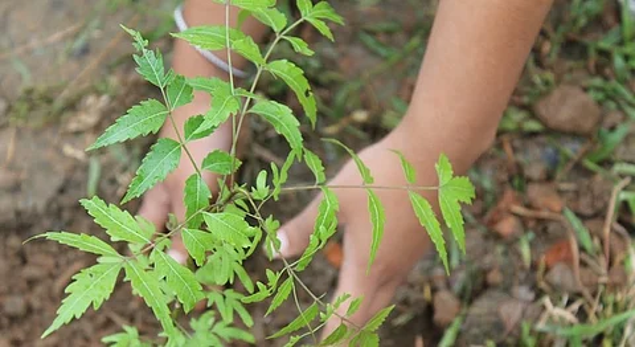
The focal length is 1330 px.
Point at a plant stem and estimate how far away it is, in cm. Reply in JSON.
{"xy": [360, 187], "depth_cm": 60.0}
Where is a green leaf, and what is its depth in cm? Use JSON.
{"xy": [453, 199], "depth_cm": 61.9}
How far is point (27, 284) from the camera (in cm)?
89.7
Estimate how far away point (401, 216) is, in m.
0.779
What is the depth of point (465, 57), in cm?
72.4
